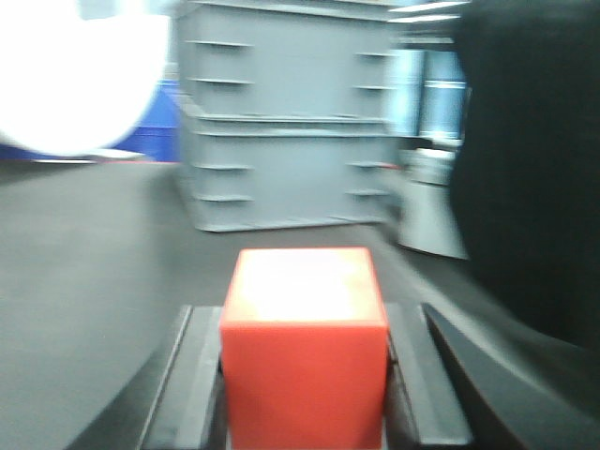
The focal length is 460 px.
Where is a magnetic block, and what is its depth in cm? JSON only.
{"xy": [305, 360], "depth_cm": 8.7}
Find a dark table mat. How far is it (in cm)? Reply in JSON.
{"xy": [85, 272], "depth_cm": 73.2}
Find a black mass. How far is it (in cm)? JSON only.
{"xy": [530, 169], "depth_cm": 57.9}
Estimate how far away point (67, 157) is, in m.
1.39
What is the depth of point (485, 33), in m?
0.63
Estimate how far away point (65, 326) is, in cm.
59.2
